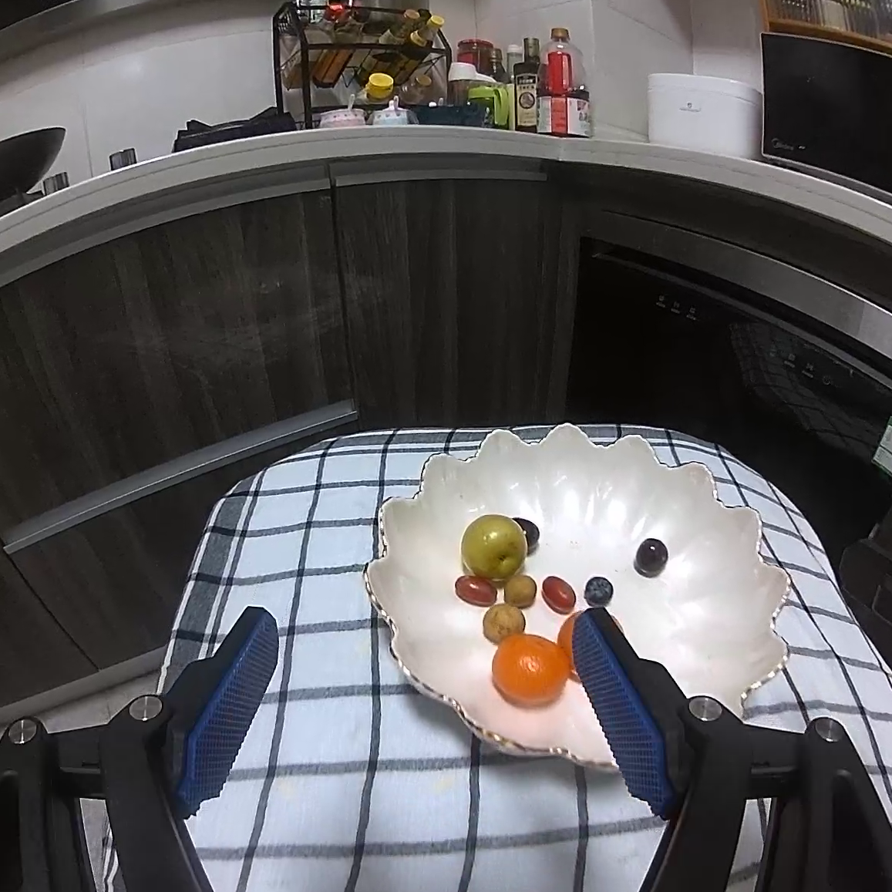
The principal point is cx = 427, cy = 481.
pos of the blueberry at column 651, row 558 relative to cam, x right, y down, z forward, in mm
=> (175, 53, 335)
